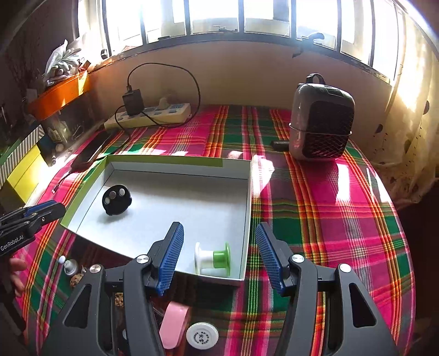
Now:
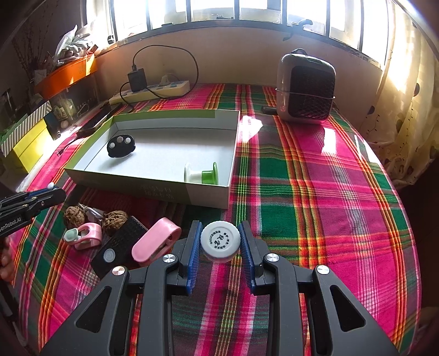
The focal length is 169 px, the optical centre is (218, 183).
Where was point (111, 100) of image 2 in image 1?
[106, 124]
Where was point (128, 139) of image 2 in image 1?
[122, 191]
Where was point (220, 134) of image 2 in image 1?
[228, 184]
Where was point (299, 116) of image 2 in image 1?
[314, 156]
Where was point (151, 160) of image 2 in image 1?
[154, 220]
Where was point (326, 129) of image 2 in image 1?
[340, 166]
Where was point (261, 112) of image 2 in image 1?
[271, 148]
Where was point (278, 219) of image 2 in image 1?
hidden
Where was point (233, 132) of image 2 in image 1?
[244, 184]
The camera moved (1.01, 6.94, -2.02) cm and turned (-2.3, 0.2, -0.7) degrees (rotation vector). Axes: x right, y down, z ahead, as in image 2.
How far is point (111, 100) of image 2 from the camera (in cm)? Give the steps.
Same point in image 1: (106, 124)
Lens distortion: too large to triangulate
Depth by eye ~ 39.8 cm
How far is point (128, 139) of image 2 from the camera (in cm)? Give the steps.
Same point in image 1: (122, 191)
Lens distortion: too large to triangulate
Depth by eye ~ 22.9 cm
